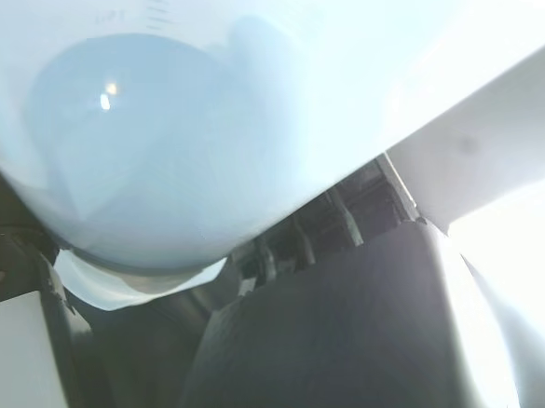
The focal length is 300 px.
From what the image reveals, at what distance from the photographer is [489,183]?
0.44 meters

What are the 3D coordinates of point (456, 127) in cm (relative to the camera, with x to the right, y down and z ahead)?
(27.1, -11.4, 43.9)

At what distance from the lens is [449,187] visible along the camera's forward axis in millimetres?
465

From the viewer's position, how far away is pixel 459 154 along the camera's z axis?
0.45 meters

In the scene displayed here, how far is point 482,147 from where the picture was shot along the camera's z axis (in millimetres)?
434

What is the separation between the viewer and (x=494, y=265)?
48.6cm

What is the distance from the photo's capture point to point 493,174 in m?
0.44

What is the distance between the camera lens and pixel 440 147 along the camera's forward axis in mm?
456

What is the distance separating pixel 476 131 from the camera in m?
0.43

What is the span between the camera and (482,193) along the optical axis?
1.481 feet
